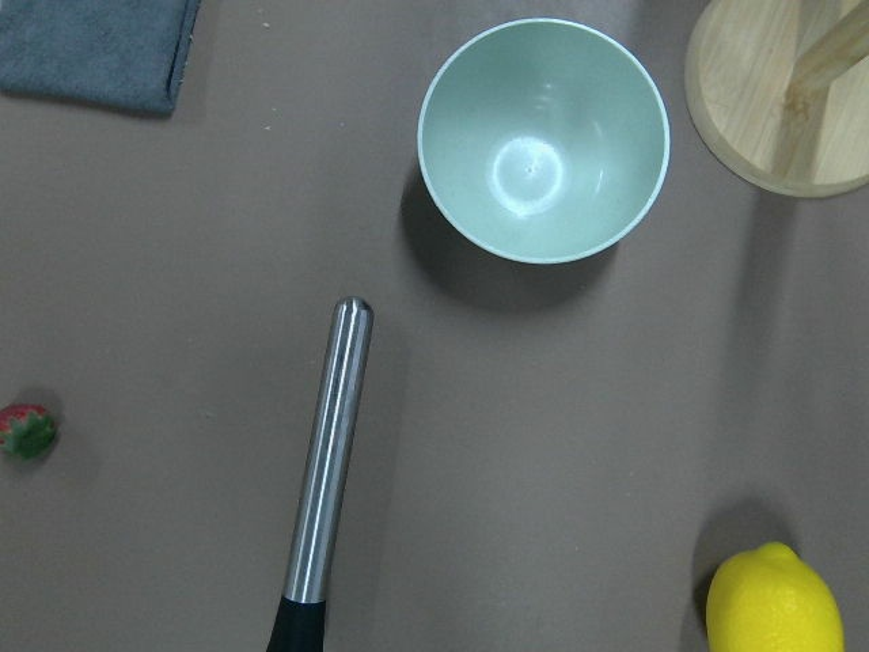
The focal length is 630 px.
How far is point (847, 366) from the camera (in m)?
0.376
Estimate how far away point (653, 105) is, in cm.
33.5
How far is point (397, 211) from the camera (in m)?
0.387
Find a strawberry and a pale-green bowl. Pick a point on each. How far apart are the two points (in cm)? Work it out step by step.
Strawberry: pixel (29, 428), depth ≈ 35.3 cm
Pale-green bowl: pixel (545, 129), depth ≈ 37.7 cm
Offset across the image ≈ 34.3 cm
Depth offset = 37.7 - 35.3 = 2.4 cm
Straight-line distance = √(offset across the image² + depth offset²) = √(34.3² + 2.4²) = 34.4 cm
